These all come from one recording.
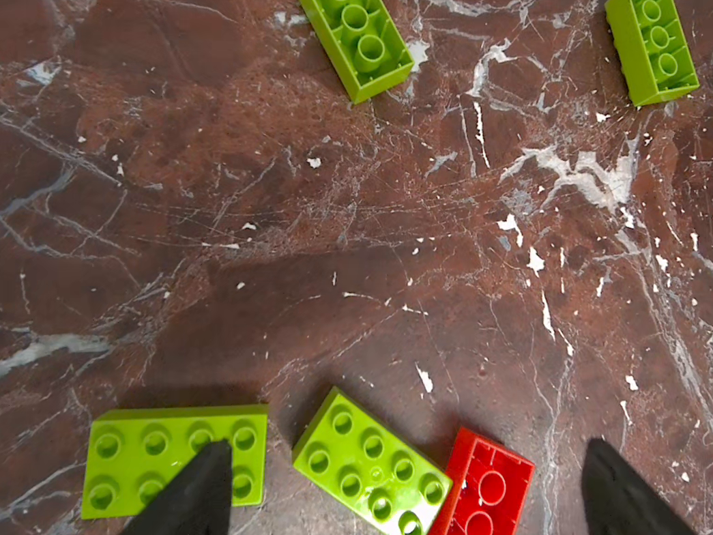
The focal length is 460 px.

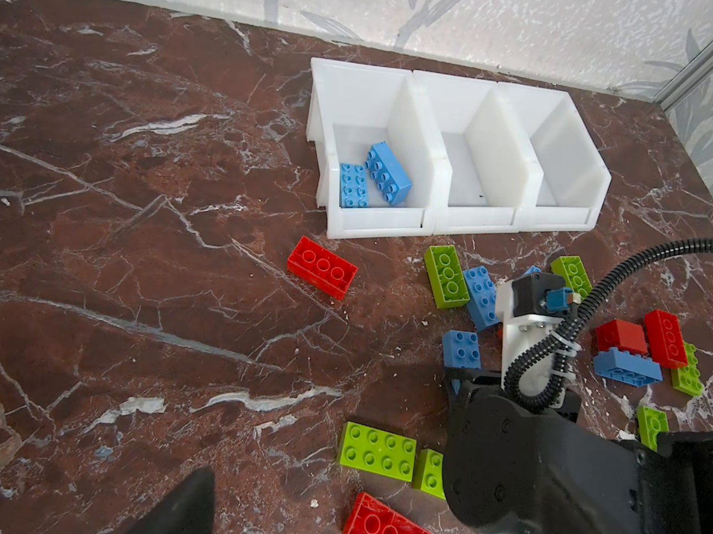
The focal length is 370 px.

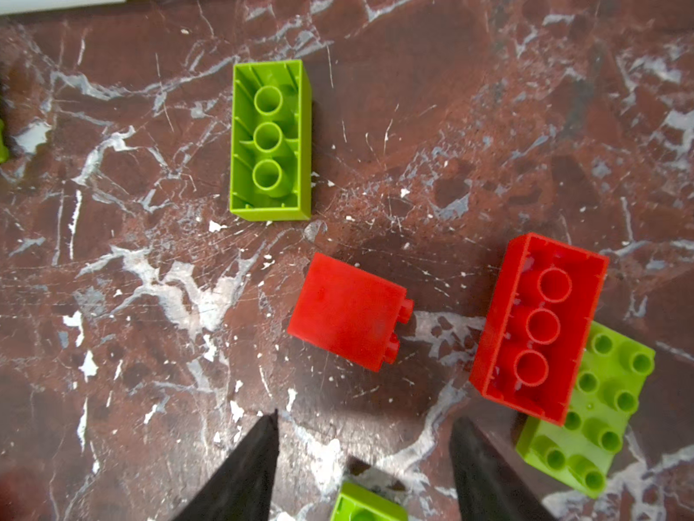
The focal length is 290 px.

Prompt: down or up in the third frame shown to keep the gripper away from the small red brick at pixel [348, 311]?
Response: Down.

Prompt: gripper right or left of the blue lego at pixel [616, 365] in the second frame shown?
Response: Left.

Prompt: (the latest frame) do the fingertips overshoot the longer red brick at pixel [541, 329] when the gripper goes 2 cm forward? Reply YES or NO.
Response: NO.

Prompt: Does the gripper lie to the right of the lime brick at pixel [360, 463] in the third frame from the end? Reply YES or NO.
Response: YES.

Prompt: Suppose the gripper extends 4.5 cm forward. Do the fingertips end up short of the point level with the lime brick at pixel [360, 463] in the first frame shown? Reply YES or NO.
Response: YES.

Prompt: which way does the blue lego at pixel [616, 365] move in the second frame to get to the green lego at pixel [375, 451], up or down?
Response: Down.

